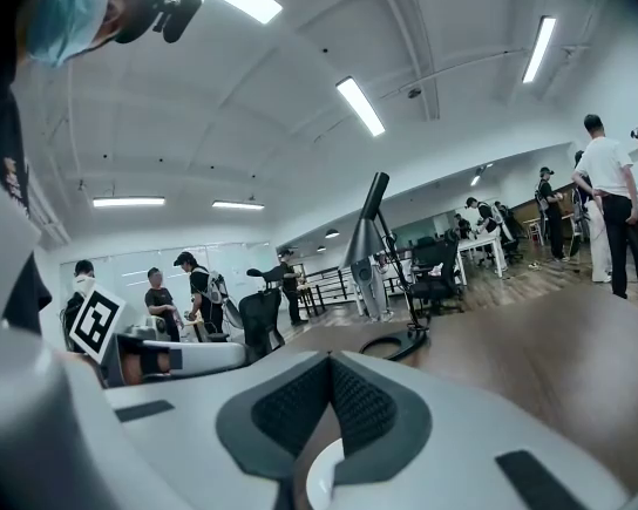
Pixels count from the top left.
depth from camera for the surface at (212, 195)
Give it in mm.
Around 4197 mm.
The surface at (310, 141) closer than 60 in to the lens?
no
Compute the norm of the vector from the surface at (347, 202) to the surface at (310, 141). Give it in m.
Approximately 1.577 m.
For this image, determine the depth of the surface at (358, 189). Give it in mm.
3870 mm or so.
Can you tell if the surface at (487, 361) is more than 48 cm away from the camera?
no
